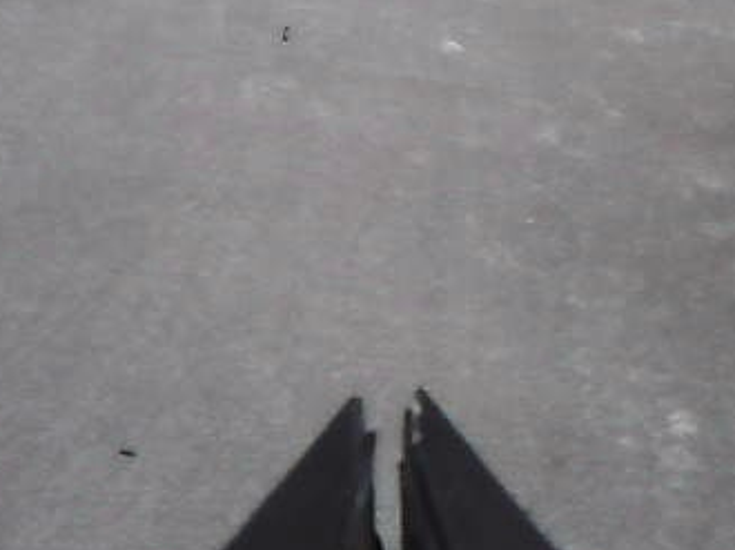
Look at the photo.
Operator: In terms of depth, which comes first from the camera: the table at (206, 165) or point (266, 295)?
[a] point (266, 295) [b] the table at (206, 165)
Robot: [a] point (266, 295)
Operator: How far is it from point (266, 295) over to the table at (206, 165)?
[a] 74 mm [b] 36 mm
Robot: [a] 74 mm
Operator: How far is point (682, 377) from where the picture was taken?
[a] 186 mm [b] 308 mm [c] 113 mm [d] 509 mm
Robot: [b] 308 mm
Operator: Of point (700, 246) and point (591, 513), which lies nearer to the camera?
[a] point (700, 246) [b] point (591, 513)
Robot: [b] point (591, 513)
